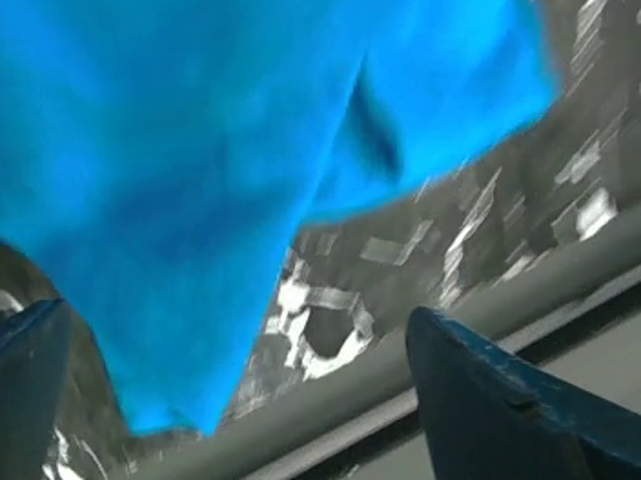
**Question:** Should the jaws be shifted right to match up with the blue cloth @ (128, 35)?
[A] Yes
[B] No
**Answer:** [B]

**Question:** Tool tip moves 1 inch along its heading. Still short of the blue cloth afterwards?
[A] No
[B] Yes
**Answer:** [B]

